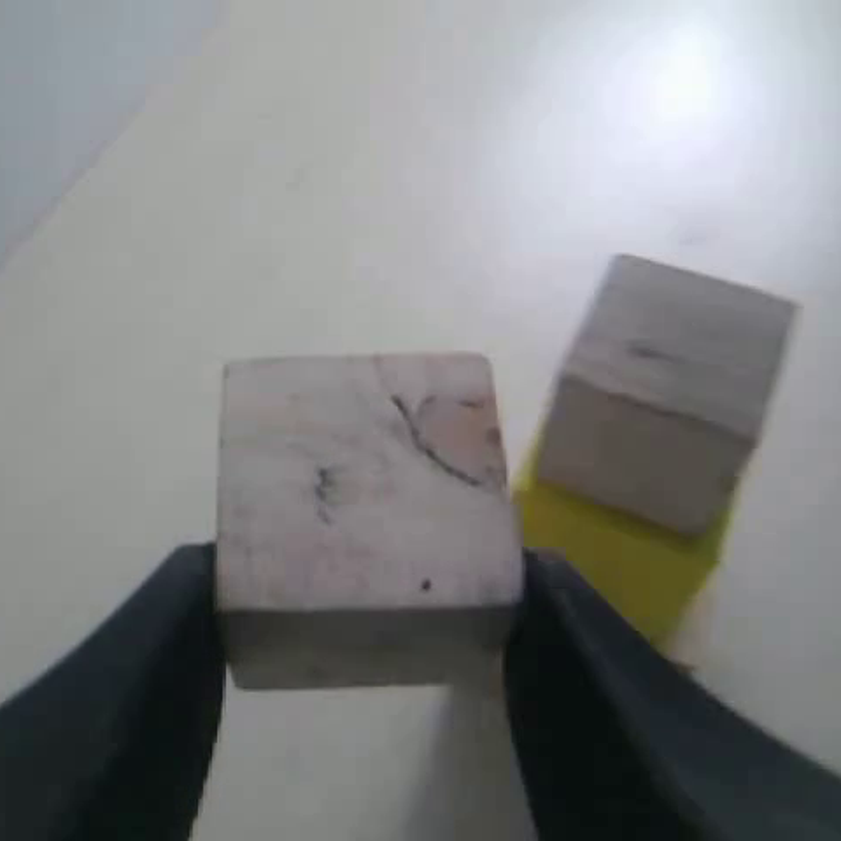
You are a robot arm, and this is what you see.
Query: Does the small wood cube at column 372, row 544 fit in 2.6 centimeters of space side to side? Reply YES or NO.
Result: NO
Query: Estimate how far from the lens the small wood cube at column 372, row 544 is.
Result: The z-distance from the camera to the small wood cube at column 372, row 544 is 4.3 inches.
